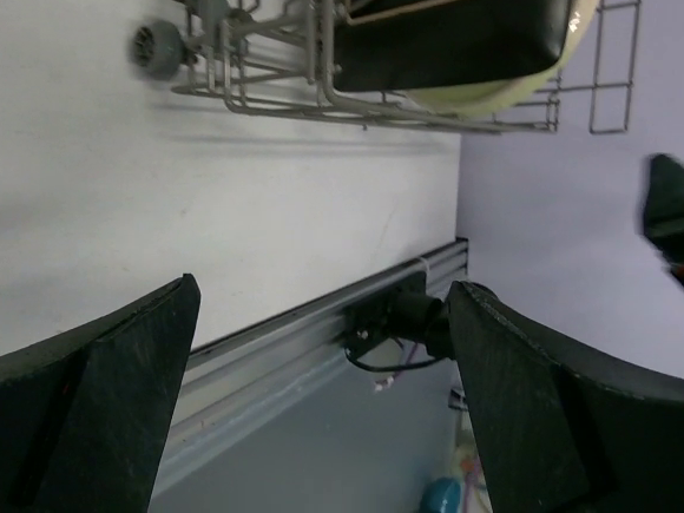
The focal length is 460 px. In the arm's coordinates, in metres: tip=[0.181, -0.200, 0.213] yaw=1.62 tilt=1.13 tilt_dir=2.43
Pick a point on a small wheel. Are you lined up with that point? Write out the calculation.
Small wheel: pixel (157, 41)
Going straight down, the gripper lands at: (44, 228)
Offset right in the picture ≈ 0.055 m
Offset up in the picture ≈ 0.107 m
Picture right, in the arm's axes = (cos(yaw), sin(yaw)) = (cos(1.62), sin(1.62)) = (-0.049, 0.999)
Picture up, in the arm's axes = (-sin(yaw), cos(yaw)) = (-0.999, -0.049)
Move = offset right × picture right + offset up × picture up = 0.055 × (-0.049, 0.999) + 0.107 × (-0.999, -0.049) = (-0.110, 0.050) m
New position = tip + move = (0.181, -0.200) + (-0.110, 0.050) = (0.071, -0.150) m
Length of the move = √((-0.110)² + 0.050²) = 0.121 m
Lined up (within 0.02 m)? 0.121 ≥ 0.02, so no
